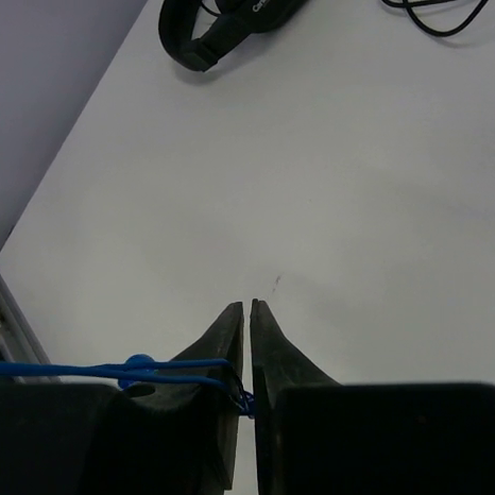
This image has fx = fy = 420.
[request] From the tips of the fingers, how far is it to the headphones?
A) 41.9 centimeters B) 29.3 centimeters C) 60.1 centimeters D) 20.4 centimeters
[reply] B)
